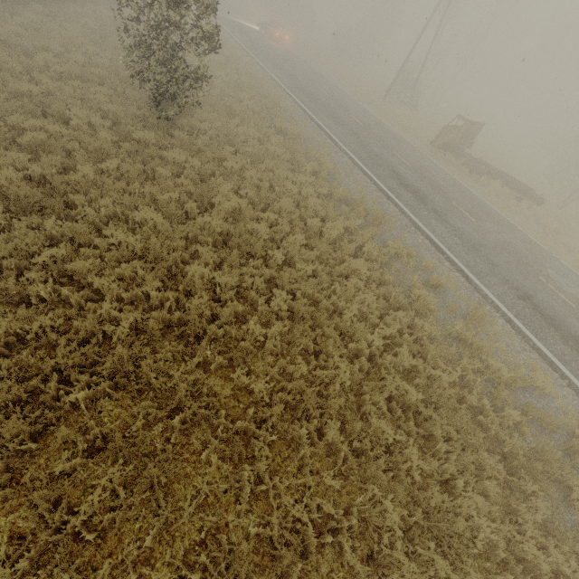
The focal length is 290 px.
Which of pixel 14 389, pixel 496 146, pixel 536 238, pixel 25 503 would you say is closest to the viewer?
pixel 25 503

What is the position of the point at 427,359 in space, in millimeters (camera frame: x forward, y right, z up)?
(7047, 3358, -1707)

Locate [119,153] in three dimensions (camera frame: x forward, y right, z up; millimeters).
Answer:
(9062, -5310, 4262)

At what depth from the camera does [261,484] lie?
14.9 feet

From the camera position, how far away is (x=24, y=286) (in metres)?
5.46

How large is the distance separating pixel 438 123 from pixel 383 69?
19205mm

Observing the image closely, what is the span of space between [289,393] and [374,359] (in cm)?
227

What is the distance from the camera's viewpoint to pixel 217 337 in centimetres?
597

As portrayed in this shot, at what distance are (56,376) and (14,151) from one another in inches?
275

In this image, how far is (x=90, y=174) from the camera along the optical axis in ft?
24.3

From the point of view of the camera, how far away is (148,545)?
356 centimetres

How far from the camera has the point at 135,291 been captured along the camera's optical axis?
5.89 meters

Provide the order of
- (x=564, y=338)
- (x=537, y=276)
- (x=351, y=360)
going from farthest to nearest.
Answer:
(x=537, y=276) > (x=564, y=338) > (x=351, y=360)

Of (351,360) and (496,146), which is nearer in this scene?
(351,360)

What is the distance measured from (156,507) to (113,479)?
0.73 metres

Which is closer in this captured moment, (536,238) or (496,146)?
(536,238)

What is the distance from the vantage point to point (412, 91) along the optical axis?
26.4 m

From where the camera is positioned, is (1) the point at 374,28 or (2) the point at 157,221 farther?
(1) the point at 374,28

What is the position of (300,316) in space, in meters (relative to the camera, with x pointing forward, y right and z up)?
(6.86, 0.27, -0.63)

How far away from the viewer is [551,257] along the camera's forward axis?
13305 millimetres

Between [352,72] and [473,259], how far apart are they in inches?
1308

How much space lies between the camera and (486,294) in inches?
379
